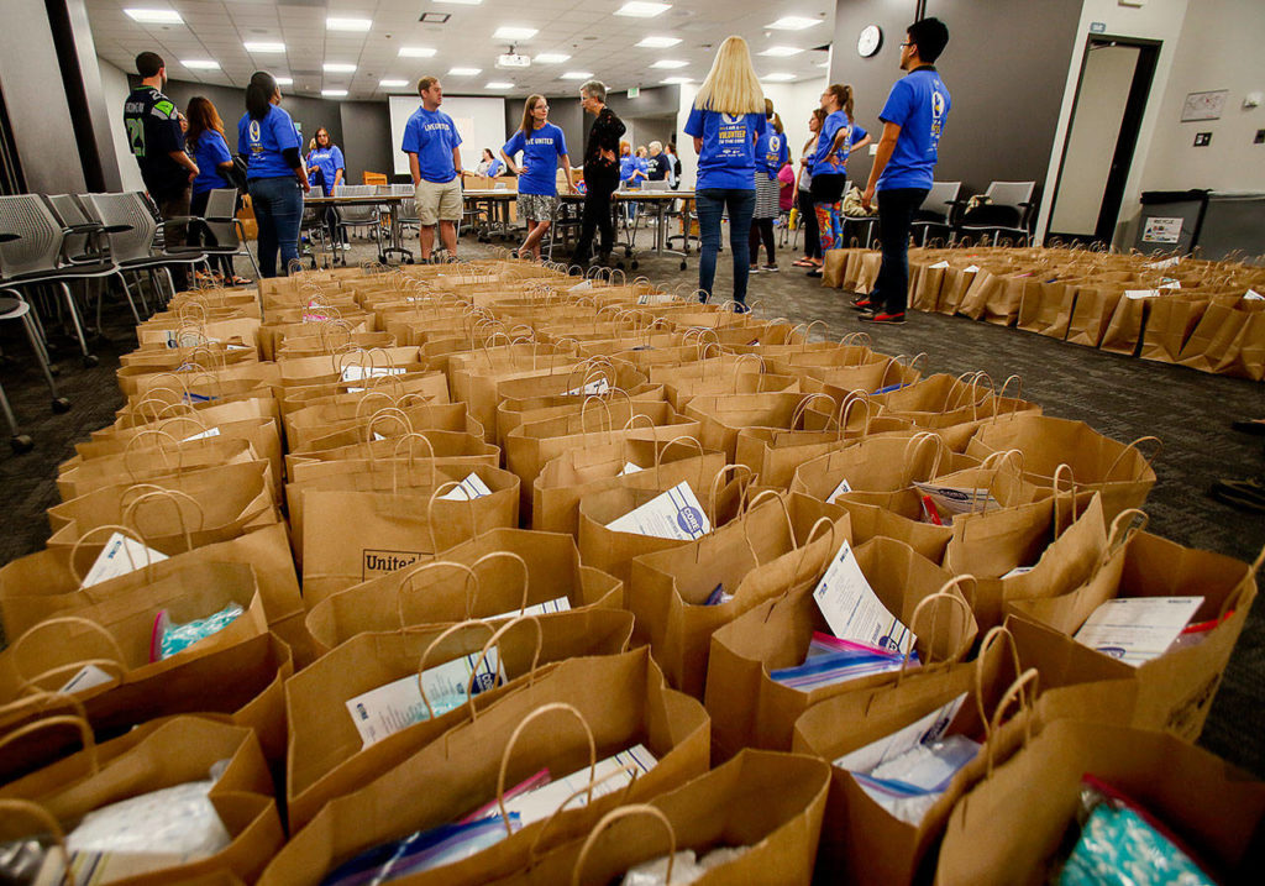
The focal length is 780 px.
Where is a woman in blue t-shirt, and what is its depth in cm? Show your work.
Position in the image: (727, 161)
Endpoints: (731, 37), (739, 308)
Span in pixels = √((739 − 731)² + (308 − 37)²) = 271 px
True span ≈ 150.6 cm
Distance from the camera = focal length × true span ÷ span in pixels = 780 × 150.6 ÷ 271 = 433.5 cm
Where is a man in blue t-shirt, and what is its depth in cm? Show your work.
Position in the image: (906, 164)
Endpoints: (881, 321), (929, 17)
Span in pixels = √((929 − 881)² + (321 − 17)²) = 308 px
True span ≈ 181.3 cm
Distance from the camera = focal length × true span ÷ span in pixels = 780 × 181.3 ÷ 308 = 459.1 cm
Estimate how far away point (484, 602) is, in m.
1.759
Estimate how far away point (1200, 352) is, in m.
4.298
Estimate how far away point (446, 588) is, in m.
1.715
